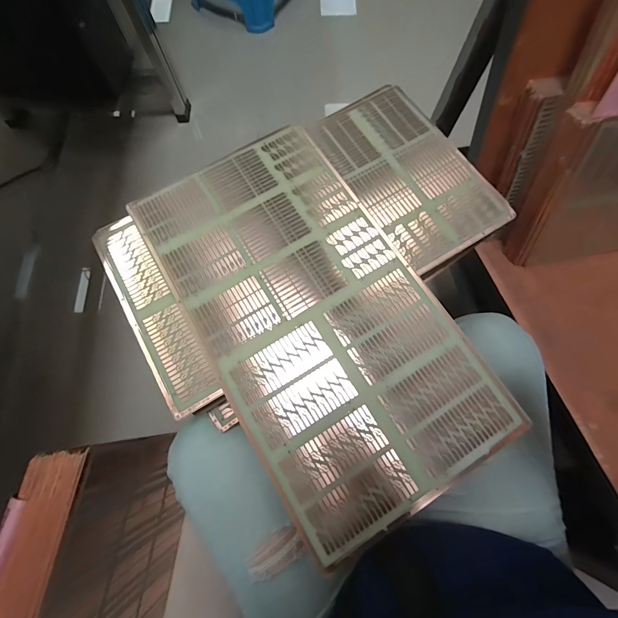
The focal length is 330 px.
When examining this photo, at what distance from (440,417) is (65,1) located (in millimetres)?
1240

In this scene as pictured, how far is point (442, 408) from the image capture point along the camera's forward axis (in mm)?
333

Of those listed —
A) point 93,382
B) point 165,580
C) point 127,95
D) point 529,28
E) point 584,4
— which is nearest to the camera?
point 584,4

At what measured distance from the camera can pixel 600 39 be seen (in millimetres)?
402

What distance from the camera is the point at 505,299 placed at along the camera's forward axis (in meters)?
0.58

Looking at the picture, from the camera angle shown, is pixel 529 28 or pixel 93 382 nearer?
pixel 529 28

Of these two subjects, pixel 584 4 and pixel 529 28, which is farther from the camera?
pixel 529 28

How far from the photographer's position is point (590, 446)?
457 mm

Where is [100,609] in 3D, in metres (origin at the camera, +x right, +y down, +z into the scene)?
(-0.314, 0.453, 0.492)

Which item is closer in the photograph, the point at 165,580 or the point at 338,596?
the point at 338,596

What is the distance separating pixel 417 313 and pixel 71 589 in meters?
0.57

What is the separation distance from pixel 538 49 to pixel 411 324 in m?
0.43

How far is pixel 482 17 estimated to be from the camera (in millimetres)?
507

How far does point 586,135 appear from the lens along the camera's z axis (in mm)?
439

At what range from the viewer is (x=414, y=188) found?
412mm

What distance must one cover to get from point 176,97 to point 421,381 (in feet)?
3.71

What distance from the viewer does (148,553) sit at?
0.61 meters

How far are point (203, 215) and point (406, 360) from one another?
29.3 cm

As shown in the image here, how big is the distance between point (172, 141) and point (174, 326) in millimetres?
1029

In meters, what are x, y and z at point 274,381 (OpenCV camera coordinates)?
(-0.037, 0.076, 0.344)

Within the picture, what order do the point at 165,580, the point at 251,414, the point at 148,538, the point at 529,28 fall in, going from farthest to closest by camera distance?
the point at 165,580, the point at 148,538, the point at 529,28, the point at 251,414

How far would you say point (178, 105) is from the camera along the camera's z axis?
1060mm

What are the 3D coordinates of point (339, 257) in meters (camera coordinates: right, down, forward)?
(0.036, -0.061, 0.383)
